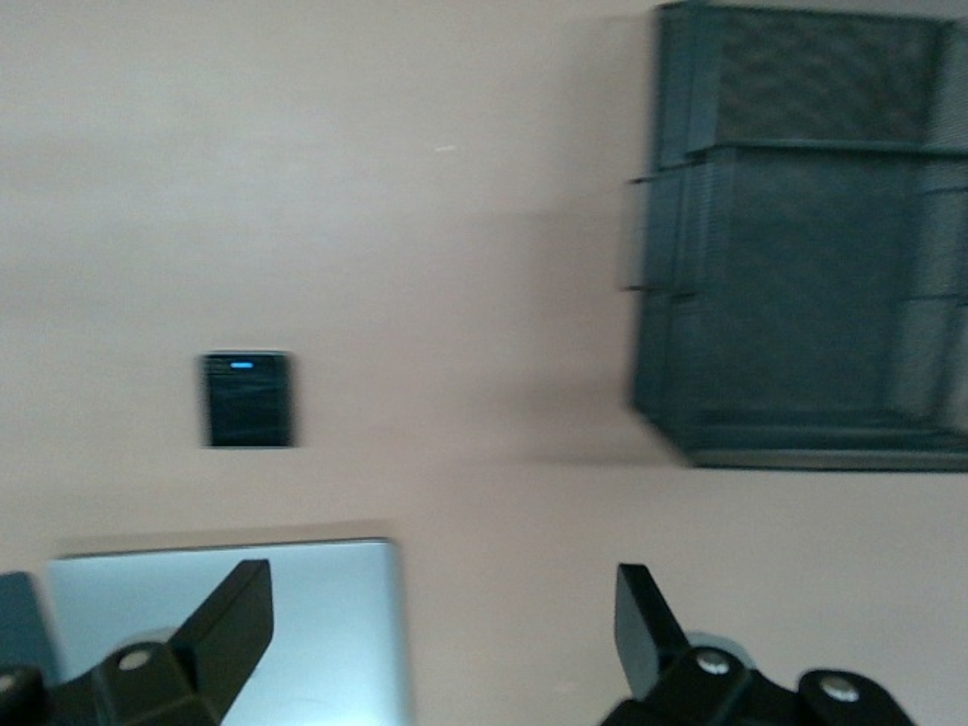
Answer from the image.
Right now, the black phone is 0.390 m from the gripper tips.
